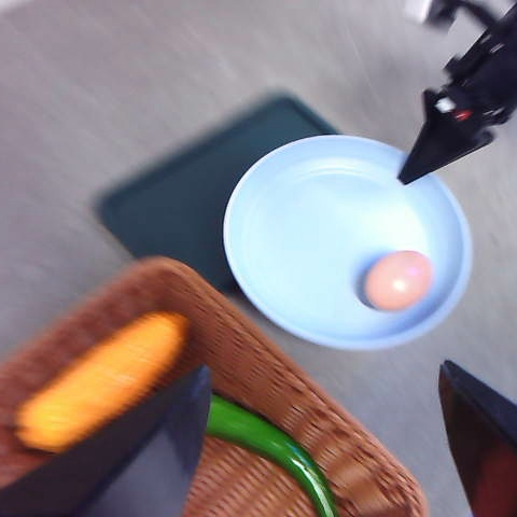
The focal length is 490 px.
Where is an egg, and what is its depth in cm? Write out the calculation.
Location: (396, 278)
Endpoints: (364, 281), (433, 281)
Size in the image = 433 − 364 = 69 px
Actual size ≈ 6.3 cm
Distance from the camera = focal length × actual size / size in the image = 490 × 6.3 / 69 = 44.7 cm
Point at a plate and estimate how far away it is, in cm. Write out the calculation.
Location: (298, 226)
Endpoints: (246, 172), (446, 315)
Size in the image = √((446 − 246)² + (315 − 172)²) = 246 px
Actual size ≈ 21.9 cm
Distance from the camera = focal length × actual size / size in the image = 490 × 21.9 / 246 = 43.6 cm
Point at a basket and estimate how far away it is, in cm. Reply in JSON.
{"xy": [288, 400], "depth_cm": 38.0}
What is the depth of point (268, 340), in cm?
38.2
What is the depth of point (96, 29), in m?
0.648
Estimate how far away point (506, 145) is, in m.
0.620
